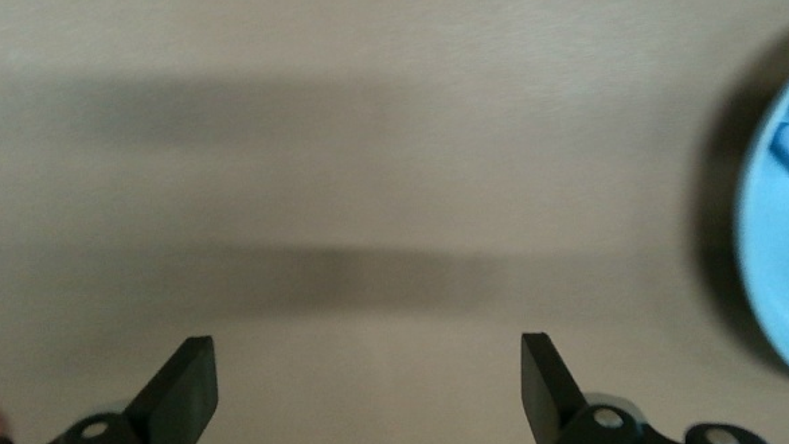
The blue plate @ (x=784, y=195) is to the right of the end effector, true? Return a boolean. -> true
by how far is the blue plate above or below the gripper axis in the wrist cam image
Reply in plain English. -> To line the gripper up with the blue plate in its own frame, it must move 3.0 centimeters up.
Tell me how far into the scene the blue plate sits, measured from the camera. Reply in plain English. -> Relative to the camera, the blue plate sits at a depth of 24.1 centimeters.
